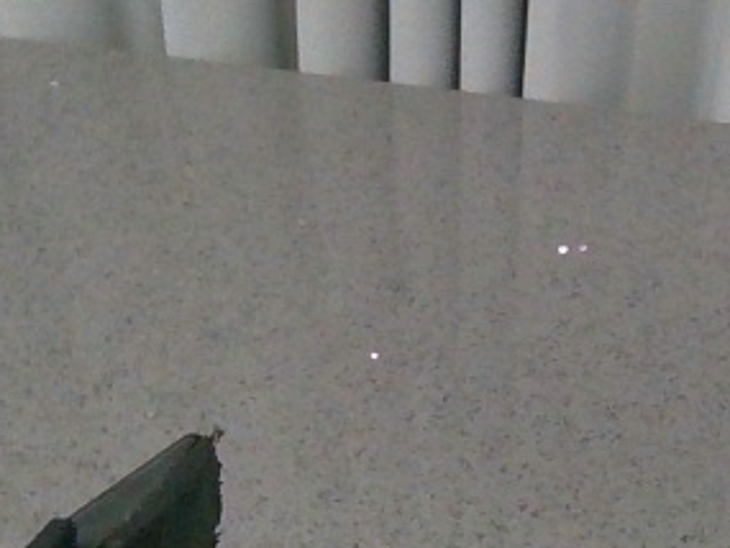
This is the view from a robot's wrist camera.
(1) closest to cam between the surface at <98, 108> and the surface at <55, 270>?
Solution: the surface at <55, 270>
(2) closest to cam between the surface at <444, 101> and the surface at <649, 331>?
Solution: the surface at <649, 331>
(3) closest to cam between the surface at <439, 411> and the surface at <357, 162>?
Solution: the surface at <439, 411>
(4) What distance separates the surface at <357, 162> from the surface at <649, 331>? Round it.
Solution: about 0.24m
